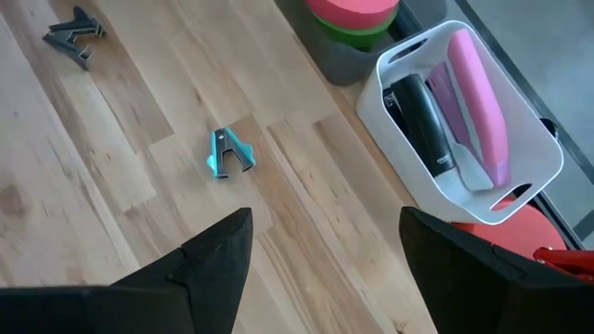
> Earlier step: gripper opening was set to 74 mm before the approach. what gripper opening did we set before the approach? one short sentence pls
The gripper opening was set to 74 mm.
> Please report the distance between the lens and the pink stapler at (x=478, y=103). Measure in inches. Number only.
12.4
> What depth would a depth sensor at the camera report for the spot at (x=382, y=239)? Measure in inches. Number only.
13.1
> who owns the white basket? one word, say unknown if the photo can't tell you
Unknown
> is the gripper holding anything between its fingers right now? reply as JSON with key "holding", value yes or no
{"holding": "no"}
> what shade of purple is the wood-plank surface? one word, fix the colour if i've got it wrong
Brown
